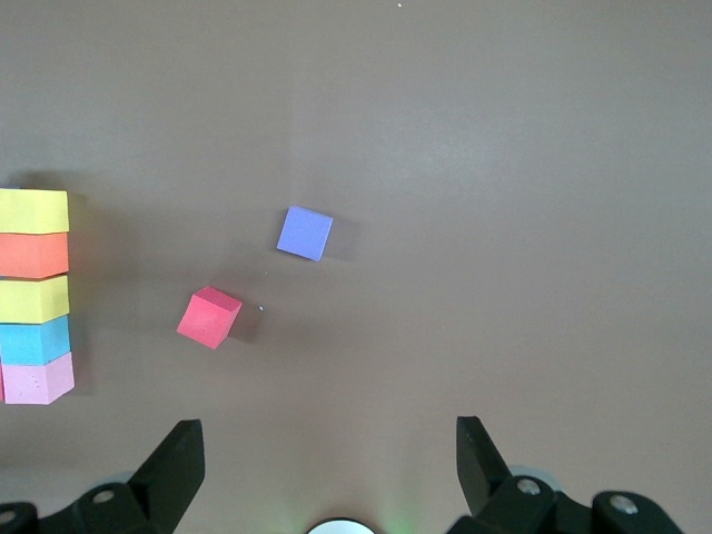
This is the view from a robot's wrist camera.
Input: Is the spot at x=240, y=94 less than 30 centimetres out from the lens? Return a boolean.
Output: False
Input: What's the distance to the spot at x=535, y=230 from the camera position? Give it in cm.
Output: The range from the camera to the spot at x=535, y=230 is 64.1 centimetres.
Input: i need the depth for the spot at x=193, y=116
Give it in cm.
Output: Seen from the camera, the spot at x=193, y=116 lies at a depth of 61.6 centimetres.
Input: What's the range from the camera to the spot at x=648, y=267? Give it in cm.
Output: The depth at the spot at x=648, y=267 is 64.9 centimetres.
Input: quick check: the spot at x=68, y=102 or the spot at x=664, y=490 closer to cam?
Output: Weighing the spot at x=68, y=102 against the spot at x=664, y=490 for camera distance, the nearer is the spot at x=68, y=102.
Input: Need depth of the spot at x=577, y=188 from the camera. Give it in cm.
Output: Along the camera's viewing axis, the spot at x=577, y=188 is 63.1 centimetres out.
